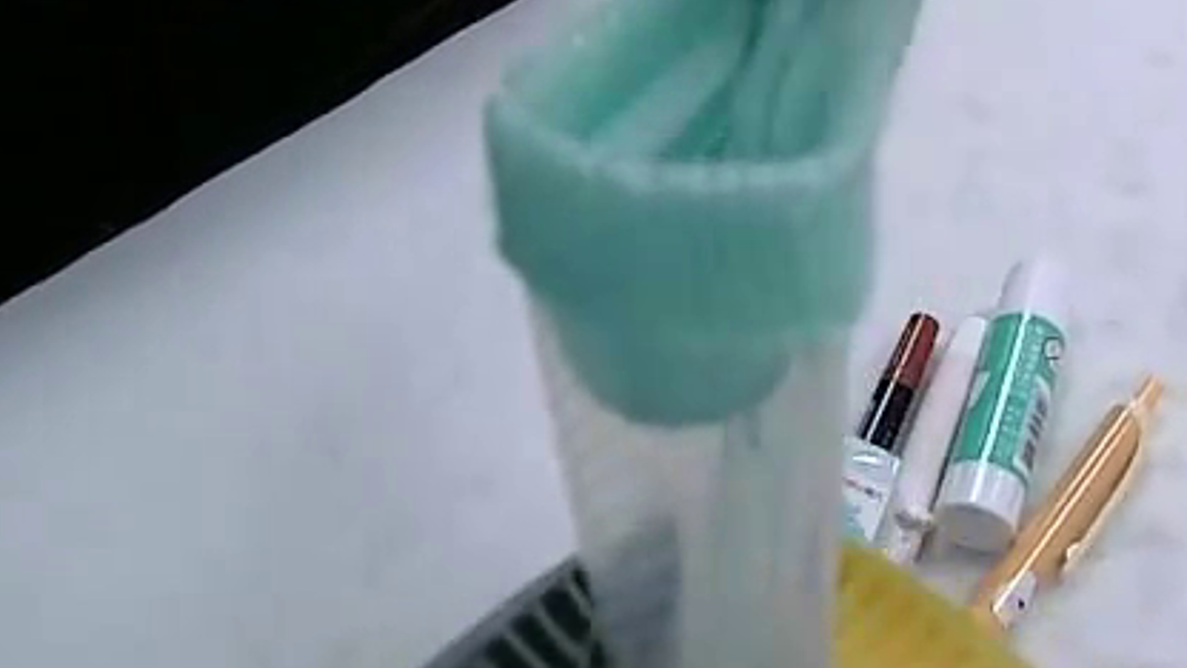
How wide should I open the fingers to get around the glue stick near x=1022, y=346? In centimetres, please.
about 2.0 cm
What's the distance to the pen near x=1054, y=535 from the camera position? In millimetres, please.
about 302 mm
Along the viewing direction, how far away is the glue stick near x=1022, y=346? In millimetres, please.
about 328 mm
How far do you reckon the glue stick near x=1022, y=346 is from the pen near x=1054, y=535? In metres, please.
about 0.051 m
